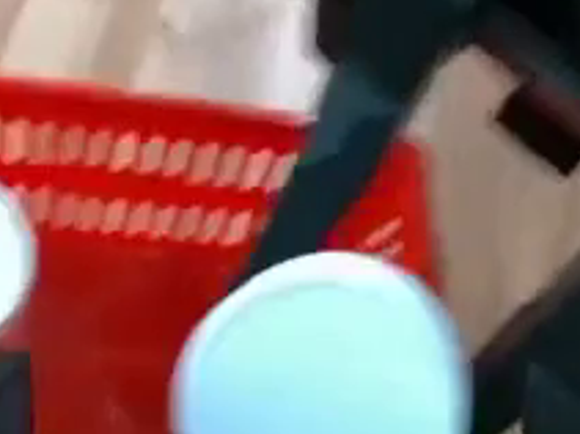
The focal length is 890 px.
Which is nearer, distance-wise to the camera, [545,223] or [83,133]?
[83,133]

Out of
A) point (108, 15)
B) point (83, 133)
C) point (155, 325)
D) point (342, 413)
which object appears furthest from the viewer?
point (108, 15)

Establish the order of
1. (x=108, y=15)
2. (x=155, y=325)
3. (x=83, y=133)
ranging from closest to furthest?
1. (x=83, y=133)
2. (x=155, y=325)
3. (x=108, y=15)

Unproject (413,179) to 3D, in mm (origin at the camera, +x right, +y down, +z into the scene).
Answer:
(31, -9, 229)

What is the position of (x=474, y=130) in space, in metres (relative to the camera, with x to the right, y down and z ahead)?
(0.064, -0.030, 0.322)

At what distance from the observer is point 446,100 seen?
0.326 m

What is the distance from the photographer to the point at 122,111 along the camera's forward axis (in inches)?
8.59

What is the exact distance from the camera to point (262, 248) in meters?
0.156

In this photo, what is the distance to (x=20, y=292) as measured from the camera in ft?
0.568

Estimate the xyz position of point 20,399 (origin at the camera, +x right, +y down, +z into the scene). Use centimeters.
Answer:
(-3.1, 2.1, 9.8)

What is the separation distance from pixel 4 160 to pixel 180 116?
1.89 inches

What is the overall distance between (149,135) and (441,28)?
0.319ft

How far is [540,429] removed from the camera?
0.107 m

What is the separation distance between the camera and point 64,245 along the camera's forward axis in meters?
0.250

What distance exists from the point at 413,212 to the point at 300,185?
7.6 cm

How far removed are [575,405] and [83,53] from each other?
0.771 feet

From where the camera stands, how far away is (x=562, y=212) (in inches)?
12.26

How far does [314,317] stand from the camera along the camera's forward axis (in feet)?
0.365

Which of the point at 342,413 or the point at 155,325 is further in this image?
the point at 155,325

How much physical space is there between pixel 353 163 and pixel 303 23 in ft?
0.599

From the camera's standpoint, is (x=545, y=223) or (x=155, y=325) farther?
(x=545, y=223)

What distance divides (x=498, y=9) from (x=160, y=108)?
8.7 cm

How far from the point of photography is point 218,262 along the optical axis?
259 mm
